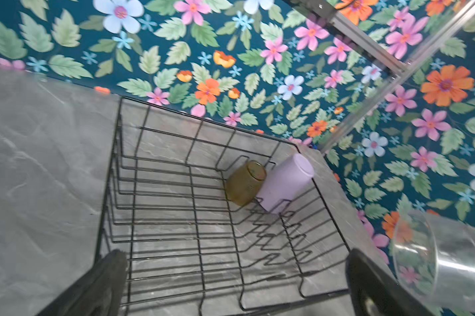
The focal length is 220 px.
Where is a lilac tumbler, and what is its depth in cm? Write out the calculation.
Position in the image: (291, 175)
Edges: (271, 170), (296, 194)
Size in the image = √((296 - 271)² + (194 - 170)²) = 35 px
Physical size ≈ 7.3 cm
Distance from the camera = focal length · physical size / size in the image = 220 · 7.3 / 35 = 45.9 cm
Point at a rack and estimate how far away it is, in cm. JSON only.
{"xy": [226, 264], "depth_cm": 41.5}
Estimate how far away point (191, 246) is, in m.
0.404
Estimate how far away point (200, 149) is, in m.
0.577
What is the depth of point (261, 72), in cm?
65.4
